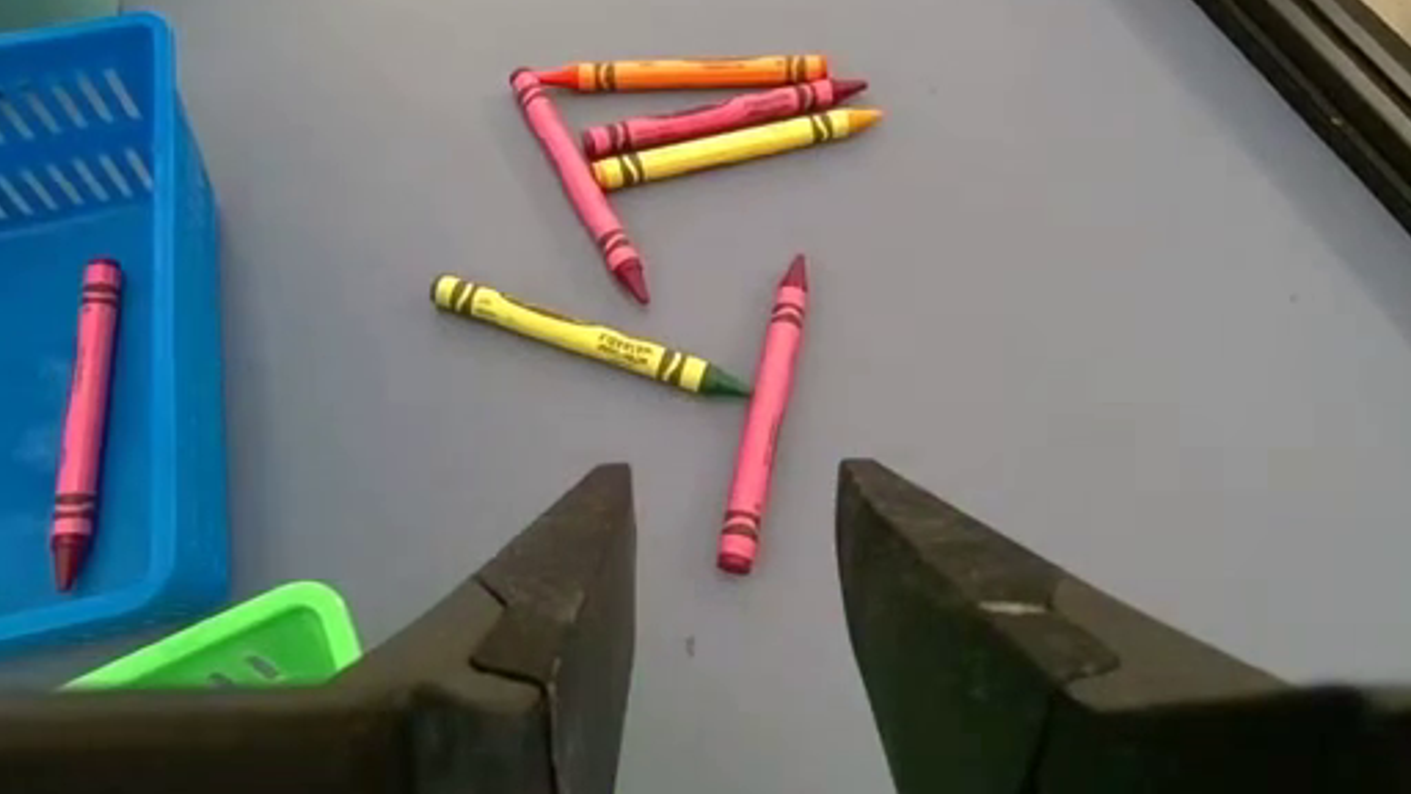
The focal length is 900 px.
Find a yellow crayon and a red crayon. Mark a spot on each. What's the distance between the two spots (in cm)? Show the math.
Yellow crayon: pixel (624, 172), depth ≈ 26.4 cm
Red crayon: pixel (103, 288), depth ≈ 24.2 cm
Difference in the image plane ≈ 14.6 cm
Depth difference = 26.4 - 24.2 = 2.2 cm
Total distance = √(difference in the image plane² + depth difference²) = √(14.6² + 2.2²) = 14.8 cm
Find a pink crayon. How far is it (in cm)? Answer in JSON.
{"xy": [739, 538], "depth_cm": 21.5}
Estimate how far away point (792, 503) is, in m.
0.226
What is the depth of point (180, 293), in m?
0.194
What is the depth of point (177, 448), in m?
0.173
